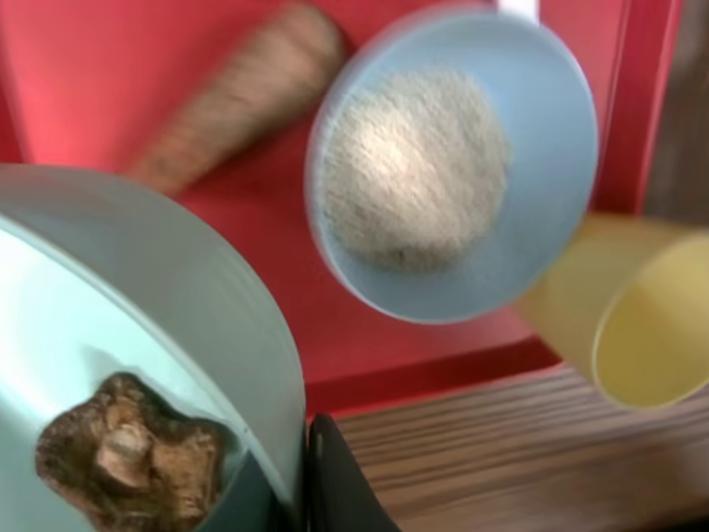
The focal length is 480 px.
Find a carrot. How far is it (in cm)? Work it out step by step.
Pixel: (275, 76)
Edge pixels: (211, 79), (266, 134)
Apparent size = √((266 − 211)² + (134 − 79)²) = 78 px
Actual size ≈ 2.8 cm
Distance from the camera = focal length × actual size ÷ apparent size = 480 × 2.8 ÷ 78 = 17.2 cm
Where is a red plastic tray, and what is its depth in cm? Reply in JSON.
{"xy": [74, 73], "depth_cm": 18.3}
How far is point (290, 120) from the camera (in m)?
0.186
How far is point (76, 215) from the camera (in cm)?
6.5
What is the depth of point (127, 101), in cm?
19.0
